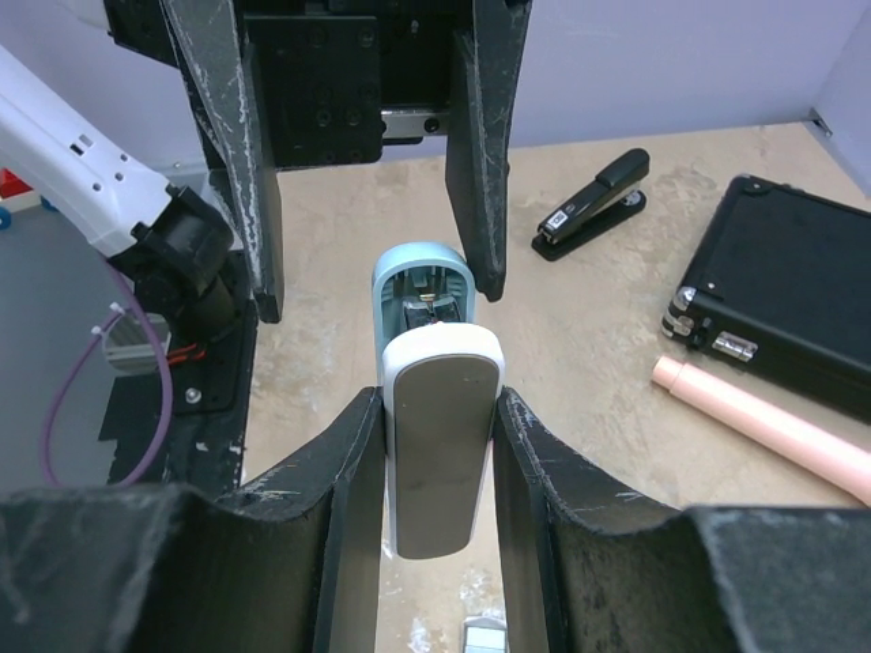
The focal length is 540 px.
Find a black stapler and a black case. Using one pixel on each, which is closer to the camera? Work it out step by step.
Black stapler: at (606, 203), depth: about 58.0 cm
Black case: at (772, 298), depth: about 46.1 cm
Compare the depths: 46.1 < 58.0
Answer: black case
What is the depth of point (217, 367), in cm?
50.2
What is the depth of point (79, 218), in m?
0.39
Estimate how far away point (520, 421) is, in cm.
11.3
